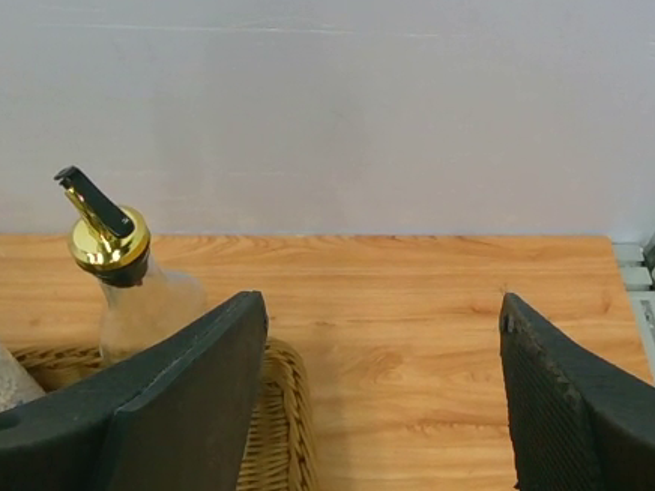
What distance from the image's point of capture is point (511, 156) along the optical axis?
1.839 ft

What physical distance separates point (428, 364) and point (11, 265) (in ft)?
1.302

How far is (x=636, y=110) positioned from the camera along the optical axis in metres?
0.514

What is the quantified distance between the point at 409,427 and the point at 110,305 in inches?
11.17

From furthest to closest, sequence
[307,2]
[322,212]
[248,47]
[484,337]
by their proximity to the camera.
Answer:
1. [322,212]
2. [484,337]
3. [248,47]
4. [307,2]

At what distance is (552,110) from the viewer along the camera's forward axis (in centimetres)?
51.7

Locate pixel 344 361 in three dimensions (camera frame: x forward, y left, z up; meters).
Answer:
(0.568, -0.017, -0.100)

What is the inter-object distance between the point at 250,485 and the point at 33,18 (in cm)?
37.0

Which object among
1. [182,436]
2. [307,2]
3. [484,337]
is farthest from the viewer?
[484,337]

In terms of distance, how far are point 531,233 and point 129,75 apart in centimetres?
40.2

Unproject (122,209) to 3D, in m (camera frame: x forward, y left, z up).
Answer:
(0.311, 0.093, 0.017)

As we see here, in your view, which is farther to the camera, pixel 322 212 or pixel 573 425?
pixel 322 212

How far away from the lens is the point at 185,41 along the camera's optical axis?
47.7cm

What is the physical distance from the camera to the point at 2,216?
0.638 metres

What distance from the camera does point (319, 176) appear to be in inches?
23.03

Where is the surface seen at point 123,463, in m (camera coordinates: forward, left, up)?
(0.082, 0.024, -0.026)

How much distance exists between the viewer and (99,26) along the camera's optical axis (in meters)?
0.470

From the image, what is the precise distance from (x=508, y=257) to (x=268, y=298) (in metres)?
0.238

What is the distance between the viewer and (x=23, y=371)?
46.3 cm

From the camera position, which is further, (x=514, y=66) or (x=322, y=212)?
(x=322, y=212)

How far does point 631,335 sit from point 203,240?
0.418m

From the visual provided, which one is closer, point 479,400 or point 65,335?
point 479,400

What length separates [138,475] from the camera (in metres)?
0.086
